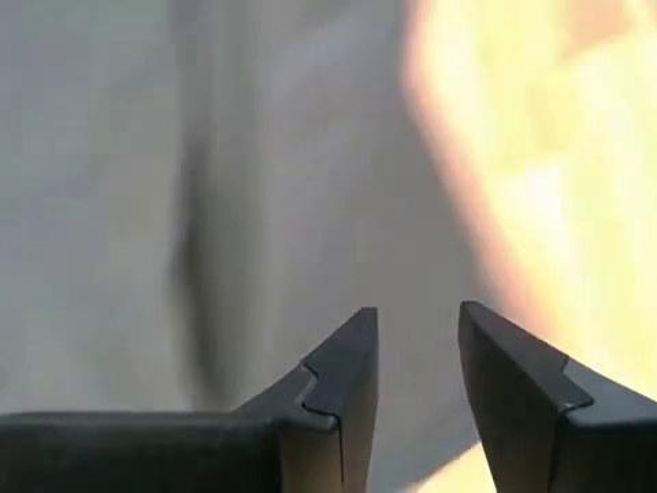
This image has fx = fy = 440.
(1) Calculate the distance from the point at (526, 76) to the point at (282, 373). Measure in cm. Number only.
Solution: 15.5
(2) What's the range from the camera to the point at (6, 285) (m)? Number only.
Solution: 0.230
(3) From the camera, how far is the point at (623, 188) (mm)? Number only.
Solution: 153
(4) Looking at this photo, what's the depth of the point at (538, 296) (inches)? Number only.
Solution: 6.3
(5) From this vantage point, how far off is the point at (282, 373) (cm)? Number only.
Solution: 18.9
